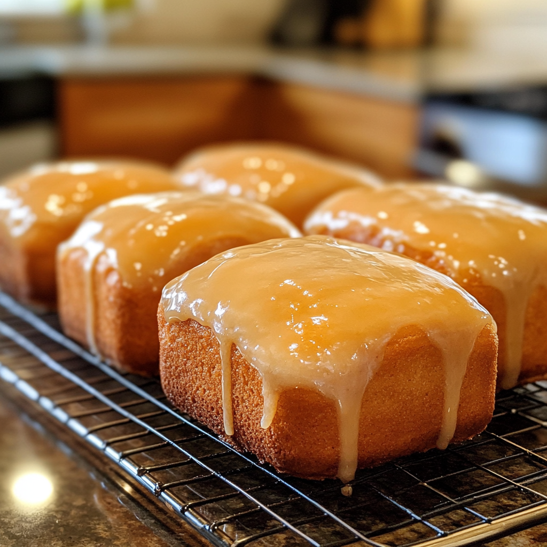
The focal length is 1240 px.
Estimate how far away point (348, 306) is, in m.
0.395
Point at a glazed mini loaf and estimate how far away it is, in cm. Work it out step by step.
Location: (327, 354)
Endpoints: (161, 335), (494, 376)
Span in pixels = sqrt((494 - 161)^2 + (376 - 335)^2) = 336 px
True span ≈ 11.0 cm
Distance from the camera = focal length * true span / span in pixels = 1240 * 11.0 / 336 = 40.6 cm
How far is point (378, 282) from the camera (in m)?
0.409
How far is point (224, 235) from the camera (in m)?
0.484
